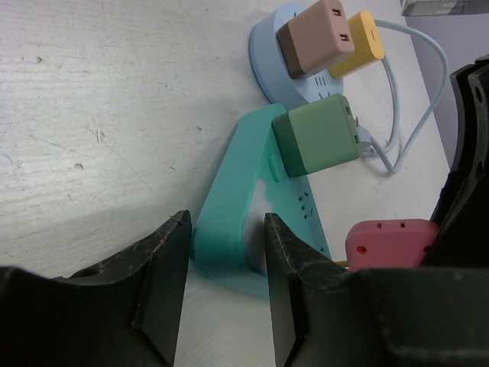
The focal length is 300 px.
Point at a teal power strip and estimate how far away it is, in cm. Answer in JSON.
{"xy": [230, 199], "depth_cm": 15.1}
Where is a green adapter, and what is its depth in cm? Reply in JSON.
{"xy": [317, 138], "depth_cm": 17.7}
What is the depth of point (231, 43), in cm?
24.0
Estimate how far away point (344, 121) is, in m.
0.173
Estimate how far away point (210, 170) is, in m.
0.203
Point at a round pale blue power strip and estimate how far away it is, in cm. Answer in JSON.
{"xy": [267, 54], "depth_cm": 23.7}
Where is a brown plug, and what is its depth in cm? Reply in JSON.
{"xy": [317, 34], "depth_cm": 20.8}
